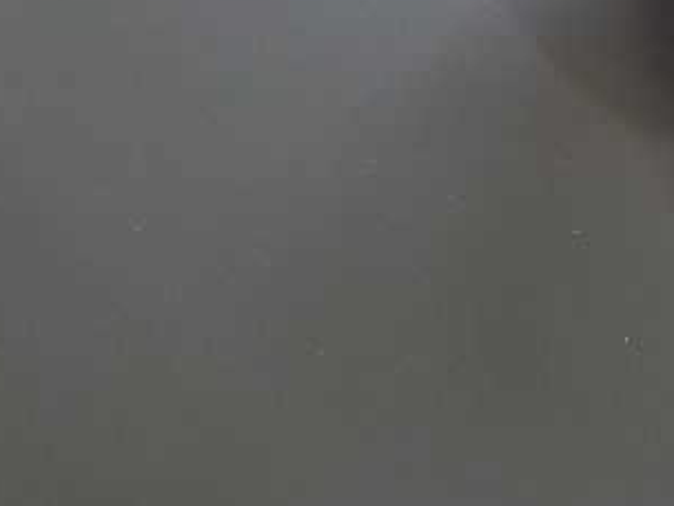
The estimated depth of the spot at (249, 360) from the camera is 29.2 centimetres.
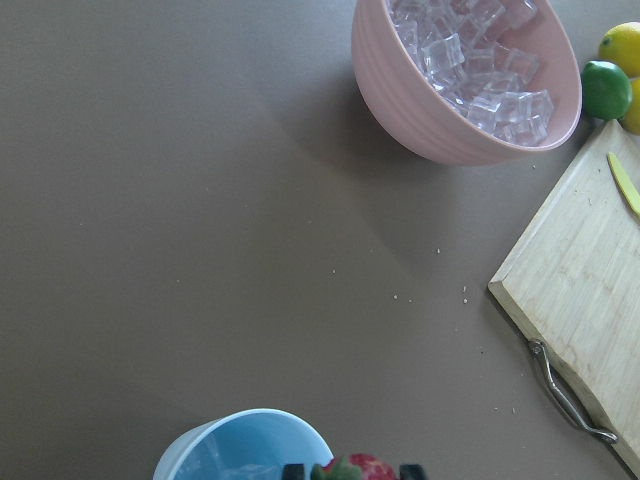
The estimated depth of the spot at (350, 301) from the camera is 33.0 centimetres.
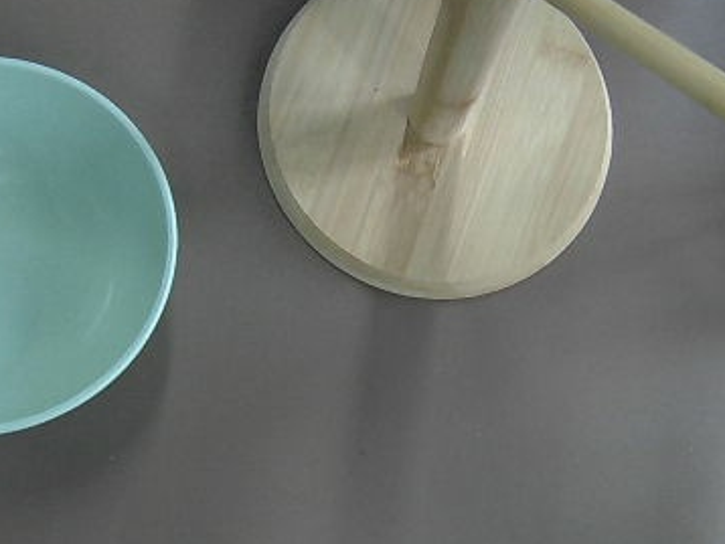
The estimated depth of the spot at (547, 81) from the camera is 40.5 centimetres.
